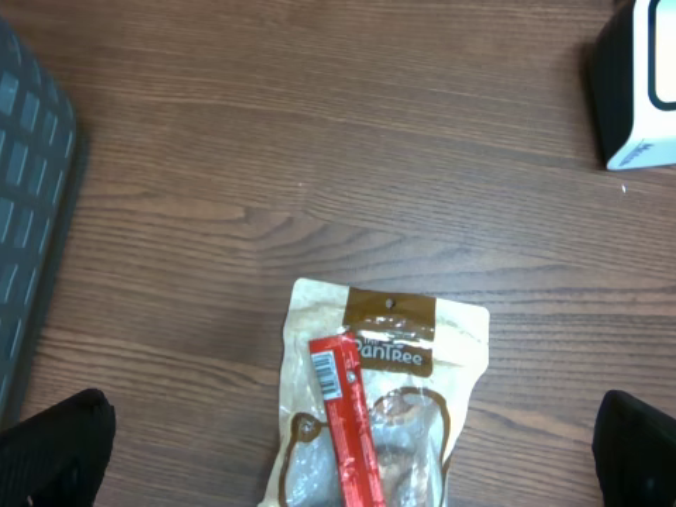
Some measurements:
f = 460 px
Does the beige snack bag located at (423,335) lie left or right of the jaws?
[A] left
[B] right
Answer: B
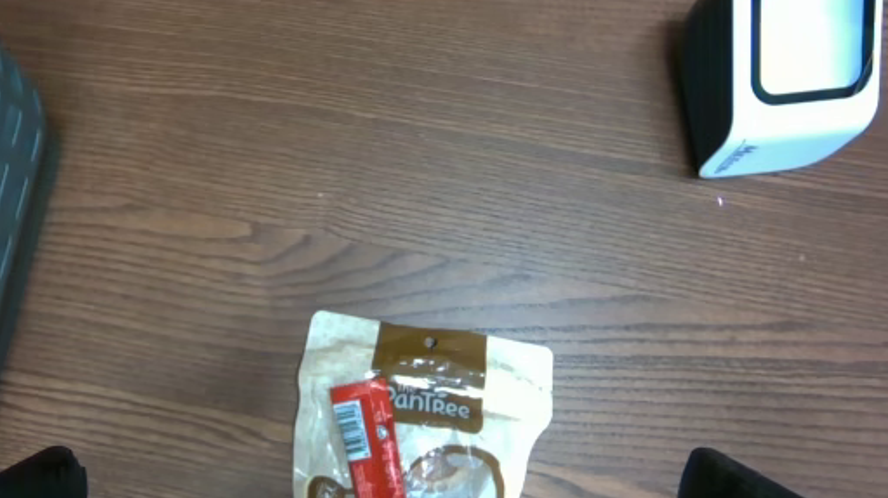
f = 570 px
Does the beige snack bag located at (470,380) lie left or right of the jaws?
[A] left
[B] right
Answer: B
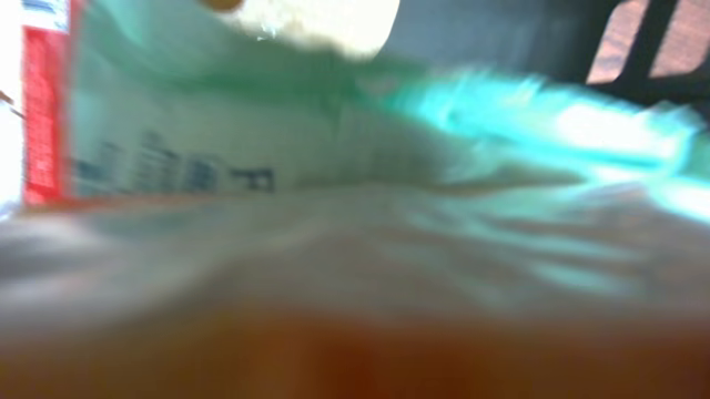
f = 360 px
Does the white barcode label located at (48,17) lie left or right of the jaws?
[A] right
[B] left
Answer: B
